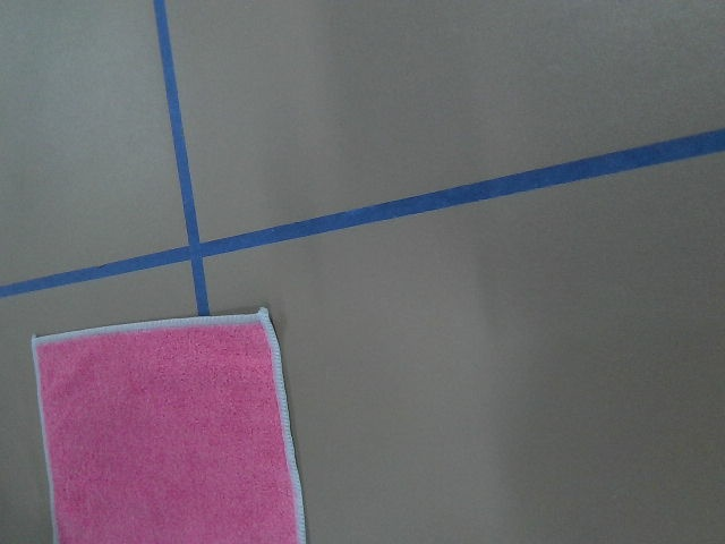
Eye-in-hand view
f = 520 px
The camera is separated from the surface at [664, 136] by 25.0 cm.
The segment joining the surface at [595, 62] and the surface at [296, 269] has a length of 20.4 cm.
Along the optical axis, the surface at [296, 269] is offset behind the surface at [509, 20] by 5.8 cm.
